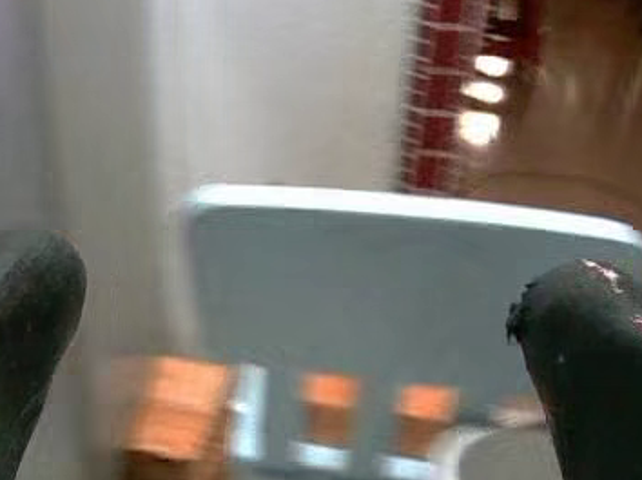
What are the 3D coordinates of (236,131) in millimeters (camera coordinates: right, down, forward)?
(-109, -139, 924)

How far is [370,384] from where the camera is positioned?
0.664 metres

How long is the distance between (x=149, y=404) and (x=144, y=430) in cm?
4.3

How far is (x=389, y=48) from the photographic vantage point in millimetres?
857

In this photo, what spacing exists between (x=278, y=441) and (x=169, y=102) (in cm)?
44.7

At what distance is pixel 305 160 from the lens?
932 mm

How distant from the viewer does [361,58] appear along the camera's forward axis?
2.845 ft

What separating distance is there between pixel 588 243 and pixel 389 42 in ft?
1.313

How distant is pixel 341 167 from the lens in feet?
3.056

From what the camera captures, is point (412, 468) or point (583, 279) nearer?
point (583, 279)

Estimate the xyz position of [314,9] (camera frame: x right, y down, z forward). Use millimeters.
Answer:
(-10, -266, 849)

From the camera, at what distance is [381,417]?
695 millimetres

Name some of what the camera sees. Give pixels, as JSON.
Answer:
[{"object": "small pale blue chair", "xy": [408, 279]}]

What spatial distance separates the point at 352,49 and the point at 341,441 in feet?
1.452

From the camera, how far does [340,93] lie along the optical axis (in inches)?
34.99

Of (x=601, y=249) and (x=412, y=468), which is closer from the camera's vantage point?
(x=601, y=249)

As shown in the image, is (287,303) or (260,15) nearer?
(287,303)

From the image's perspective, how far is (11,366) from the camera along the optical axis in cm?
7.8
